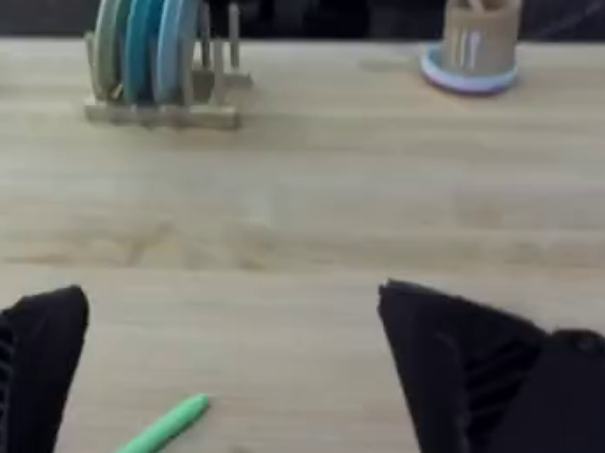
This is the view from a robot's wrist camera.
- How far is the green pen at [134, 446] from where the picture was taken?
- 30.1 cm
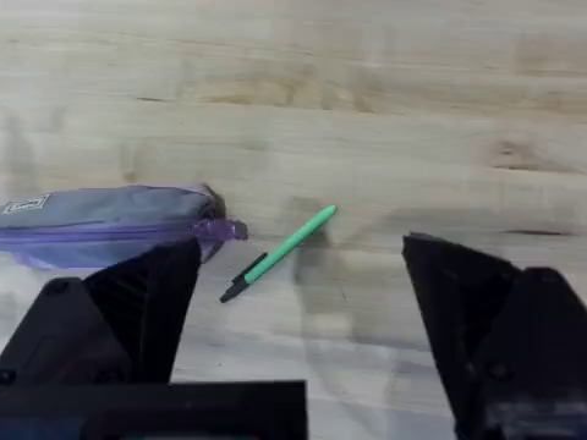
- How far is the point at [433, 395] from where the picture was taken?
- 41.8 cm
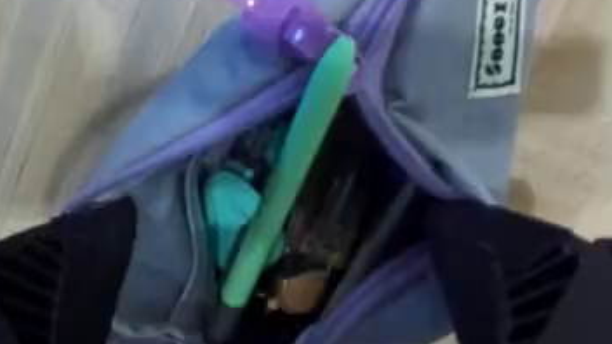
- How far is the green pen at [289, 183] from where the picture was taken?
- 19.4 cm
